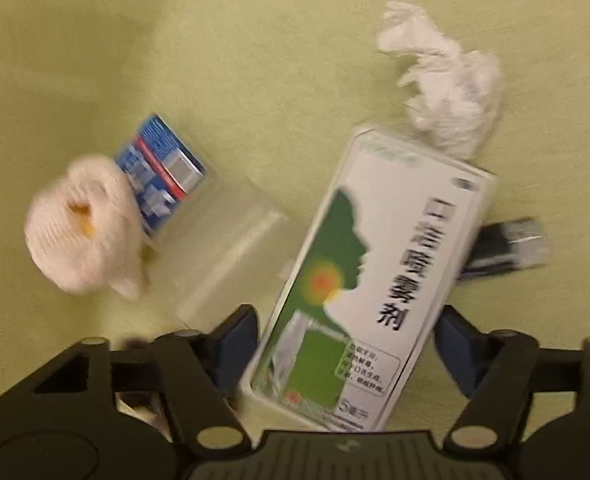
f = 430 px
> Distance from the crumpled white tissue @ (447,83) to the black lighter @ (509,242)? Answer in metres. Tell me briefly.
Just about 0.076 meters.
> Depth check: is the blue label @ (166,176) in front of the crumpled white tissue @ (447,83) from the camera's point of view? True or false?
False.
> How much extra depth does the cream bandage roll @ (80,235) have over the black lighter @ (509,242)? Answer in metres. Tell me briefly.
It's 0.030 meters deeper.
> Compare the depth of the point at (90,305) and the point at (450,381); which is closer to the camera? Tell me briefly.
The point at (450,381) is in front.
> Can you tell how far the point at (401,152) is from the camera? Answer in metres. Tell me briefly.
Maybe 0.132 meters.
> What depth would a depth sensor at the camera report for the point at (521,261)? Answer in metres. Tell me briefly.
That's 0.170 meters.
